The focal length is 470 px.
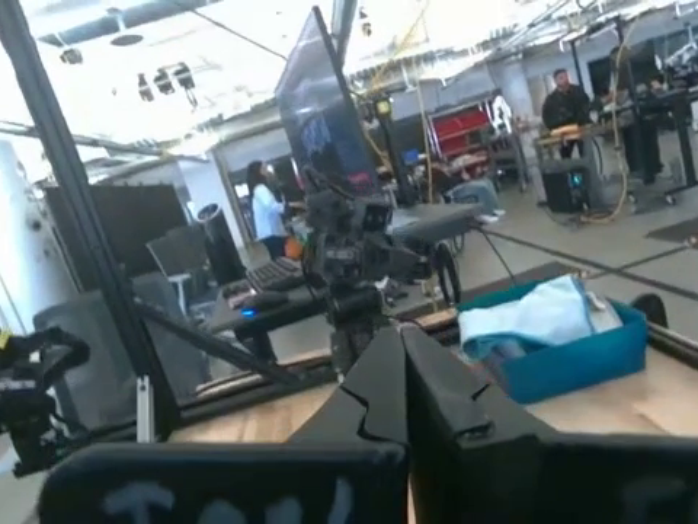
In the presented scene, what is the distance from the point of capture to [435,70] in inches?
184.89

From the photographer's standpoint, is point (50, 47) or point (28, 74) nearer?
point (28, 74)

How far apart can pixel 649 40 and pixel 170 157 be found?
4.706m

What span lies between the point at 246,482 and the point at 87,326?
176.0 cm

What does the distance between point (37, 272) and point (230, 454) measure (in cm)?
453.3

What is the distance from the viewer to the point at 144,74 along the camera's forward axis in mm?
4336

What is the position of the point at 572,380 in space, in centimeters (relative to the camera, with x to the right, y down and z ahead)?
(27.1, 14.4, 57.1)

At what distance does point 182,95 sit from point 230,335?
391.6cm

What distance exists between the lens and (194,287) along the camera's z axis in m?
3.511

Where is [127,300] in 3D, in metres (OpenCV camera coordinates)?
(-0.368, 0.064, 0.780)

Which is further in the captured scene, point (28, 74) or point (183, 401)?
point (183, 401)

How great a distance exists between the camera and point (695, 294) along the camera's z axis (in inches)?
101.54

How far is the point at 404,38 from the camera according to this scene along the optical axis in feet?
15.179

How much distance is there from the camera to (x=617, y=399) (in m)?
0.535

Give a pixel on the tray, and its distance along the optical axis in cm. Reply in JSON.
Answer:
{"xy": [579, 366], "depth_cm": 56.6}

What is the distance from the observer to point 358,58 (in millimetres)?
4620

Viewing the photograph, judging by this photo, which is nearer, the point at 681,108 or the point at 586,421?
the point at 586,421

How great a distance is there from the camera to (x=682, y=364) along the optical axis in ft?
1.844
